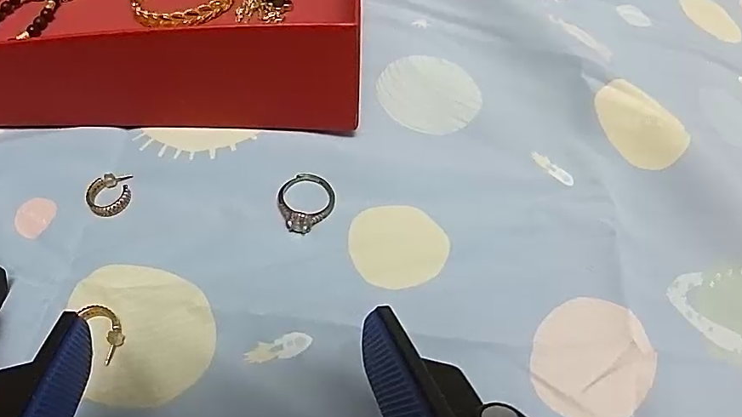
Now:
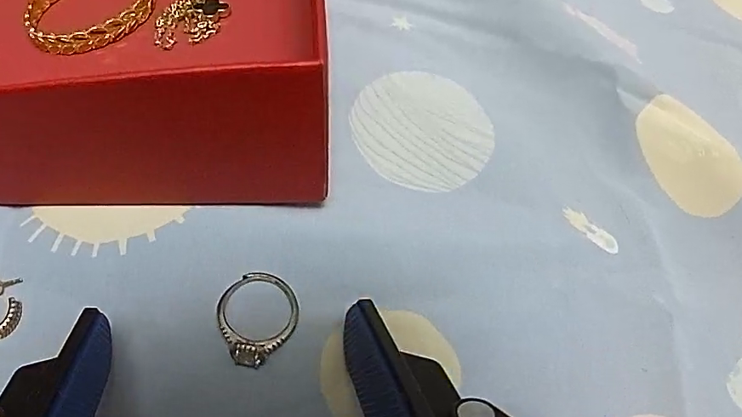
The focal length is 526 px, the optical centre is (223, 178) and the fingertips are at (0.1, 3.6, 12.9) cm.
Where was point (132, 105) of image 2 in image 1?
[216, 56]
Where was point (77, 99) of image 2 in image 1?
[173, 46]
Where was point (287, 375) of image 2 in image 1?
[325, 239]
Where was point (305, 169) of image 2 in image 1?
[342, 104]
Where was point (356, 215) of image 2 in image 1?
[377, 144]
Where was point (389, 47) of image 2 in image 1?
[409, 38]
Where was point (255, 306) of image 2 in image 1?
[304, 194]
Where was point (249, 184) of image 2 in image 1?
[304, 113]
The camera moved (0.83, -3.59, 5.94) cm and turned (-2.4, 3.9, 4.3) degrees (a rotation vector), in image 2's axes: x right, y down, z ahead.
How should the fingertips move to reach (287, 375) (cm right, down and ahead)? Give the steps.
In image 1: (325, 239)
Lens distortion: small
With the camera's turn undone = (325, 239) rotated by (2.4, -3.9, -4.3) degrees = (291, 210)
Disparity in y = 210 - 375 = -165 px
Pixels from centre = 210 - 178 = 32 px
Depth = (focal length * move down - pixels from centre * move ahead) / disparity = (526 * (-3.59) - 32 * 5.94) / (-165) = (-1888.34 - 190.08) / (-165) = -2078.42 / (-165) = 12.6 cm
Right of the camera: about 1.6 cm
Down from the camera: about 5.0 cm
Offset = (right, down, depth) - fingertips = (1.6, 5.0, 12.6) - (0.1, 3.6, 12.9) = (1.5, 1.4, -0.3) cm
Would the fingertips close on that exact spot? maybe
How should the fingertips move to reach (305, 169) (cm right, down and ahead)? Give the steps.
In image 1: (342, 104)
Lens distortion: small
With the camera's turn undone = (342, 104) rotated by (2.4, -3.9, -4.3) degrees = (299, 75)
Disparity in y = 75 - 169 = -94 px
Pixels from centre = 75 - 178 = -103 px
Depth = (focal length * move down - pixels from centre * move ahead) / disparity = (526 * (-3.59) - (-103) * 5.94) / (-94) = (-1888.34 - (-611.82)) / (-94) = -1276.52 / (-94) = 13.6 cm
Right of the camera = (x - centre x) * depth / focal length = (305 - 223) * 13.6 / 526 = 2.1 cm
Down from the camera = (y - centre y) * depth / focal length = (169 - 178) * 13.6 / 526 = -0.2 cm
Offset = (right, down, depth) - fingertips = (2.1, -0.2, 13.6) - (0.1, 3.6, 12.9) = (2.0, -3.8, 0.7) cm
Would the fingertips close on that exact spot? no
